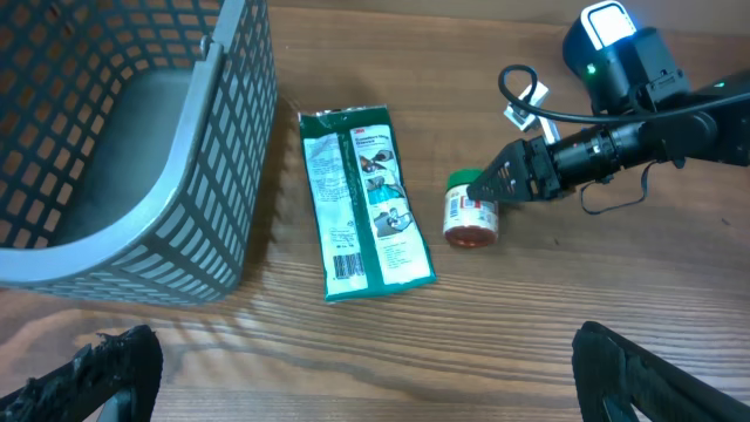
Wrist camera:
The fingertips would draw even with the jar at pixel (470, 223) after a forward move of 32 cm.
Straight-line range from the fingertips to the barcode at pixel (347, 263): 38 cm.
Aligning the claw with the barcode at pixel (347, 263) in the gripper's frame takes 4 cm to the left and 19 cm down.
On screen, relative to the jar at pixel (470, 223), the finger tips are lower.
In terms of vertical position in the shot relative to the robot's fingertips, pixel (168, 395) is further down.
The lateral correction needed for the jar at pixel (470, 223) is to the right.
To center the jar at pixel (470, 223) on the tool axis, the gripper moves 11 cm to the right and 14 cm down.
